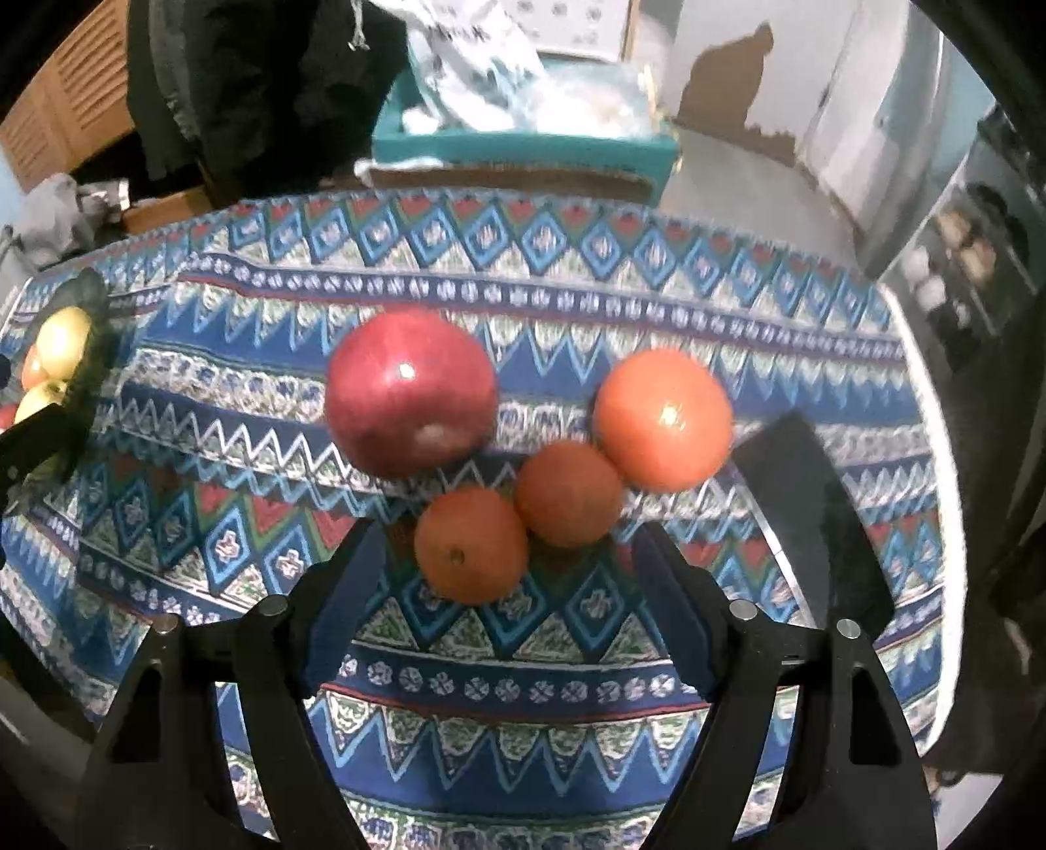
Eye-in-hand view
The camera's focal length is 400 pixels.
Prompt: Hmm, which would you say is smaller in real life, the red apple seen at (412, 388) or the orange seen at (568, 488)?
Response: The orange

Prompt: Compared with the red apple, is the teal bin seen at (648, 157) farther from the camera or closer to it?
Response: Farther

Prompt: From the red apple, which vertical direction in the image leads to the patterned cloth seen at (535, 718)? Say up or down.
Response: Down

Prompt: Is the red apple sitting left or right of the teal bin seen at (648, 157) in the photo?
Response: Left

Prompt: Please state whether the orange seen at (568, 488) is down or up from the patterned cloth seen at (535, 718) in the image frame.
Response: Up

